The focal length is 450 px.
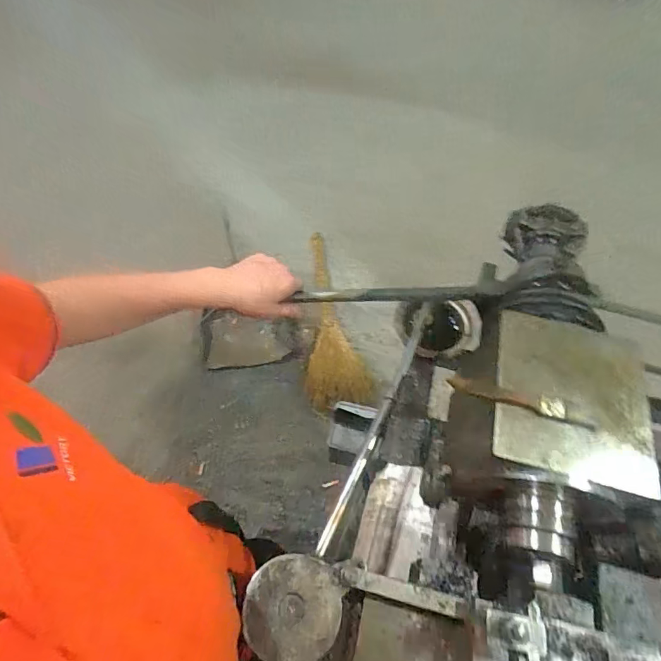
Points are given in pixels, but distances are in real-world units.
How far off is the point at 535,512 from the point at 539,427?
0.09m

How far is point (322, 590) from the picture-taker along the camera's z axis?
472 millimetres

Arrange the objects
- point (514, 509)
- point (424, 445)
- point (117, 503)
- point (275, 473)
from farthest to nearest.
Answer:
point (275, 473) → point (424, 445) → point (514, 509) → point (117, 503)

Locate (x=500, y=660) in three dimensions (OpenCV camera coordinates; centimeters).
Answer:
(16.1, 31.3, 42.6)

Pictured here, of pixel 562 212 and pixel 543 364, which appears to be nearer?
pixel 543 364

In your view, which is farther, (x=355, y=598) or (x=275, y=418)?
(x=275, y=418)

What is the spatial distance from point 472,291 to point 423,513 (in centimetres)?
32.6

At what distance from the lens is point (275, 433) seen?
4.903 feet

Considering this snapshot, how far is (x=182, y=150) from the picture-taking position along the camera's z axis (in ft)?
5.89

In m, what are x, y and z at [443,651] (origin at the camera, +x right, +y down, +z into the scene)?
(0.115, 0.326, 0.457)

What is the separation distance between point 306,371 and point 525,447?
3.912ft

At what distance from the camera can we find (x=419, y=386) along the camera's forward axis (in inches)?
31.27

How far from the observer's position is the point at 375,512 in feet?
2.25

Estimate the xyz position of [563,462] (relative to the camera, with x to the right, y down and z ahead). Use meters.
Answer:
(0.223, 0.126, 0.430)

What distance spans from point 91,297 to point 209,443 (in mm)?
1068

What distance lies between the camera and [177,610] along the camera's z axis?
312 mm

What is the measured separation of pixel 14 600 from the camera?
184 mm

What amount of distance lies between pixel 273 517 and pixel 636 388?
1.13 meters

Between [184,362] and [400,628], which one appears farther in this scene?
[184,362]

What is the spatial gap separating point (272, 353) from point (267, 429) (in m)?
0.28

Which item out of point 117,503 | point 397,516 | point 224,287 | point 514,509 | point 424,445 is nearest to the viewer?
point 117,503

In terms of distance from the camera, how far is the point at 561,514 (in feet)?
1.48

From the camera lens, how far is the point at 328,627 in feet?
1.49
